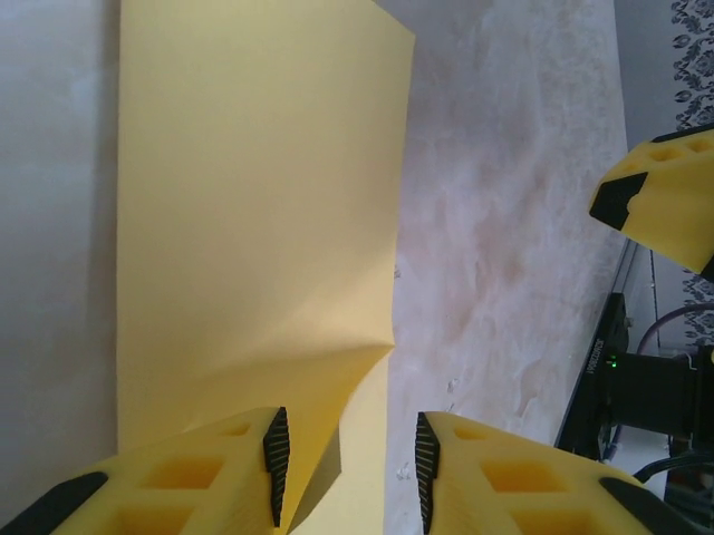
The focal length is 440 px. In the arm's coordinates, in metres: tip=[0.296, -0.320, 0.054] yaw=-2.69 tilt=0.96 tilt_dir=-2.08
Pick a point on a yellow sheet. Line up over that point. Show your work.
Yellow sheet: pixel (263, 108)
Going straight down, the gripper lands at: (246, 399)
Error right in the image ≈ 0.002 m
Error up in the image ≈ 0.079 m
Image right, in the arm's axes = (cos(yaw), sin(yaw)) = (cos(-2.69), sin(-2.69)) = (-0.900, -0.436)
Image up, in the arm's axes = (-sin(yaw), cos(yaw)) = (0.436, -0.900)
Move = error right × image right + error up × image up = 0.002 × (-0.900, -0.436) + 0.079 × (0.436, -0.900) = (0.033, -0.072) m
New position = tip + move = (0.296, -0.320) + (0.033, -0.072) = (0.329, -0.392) m
Distance to move = √(0.033² + (-0.072)²) = 0.079 m
Lined up to begin with (within 0.02 m)? 0.079 ≥ 0.02, so no
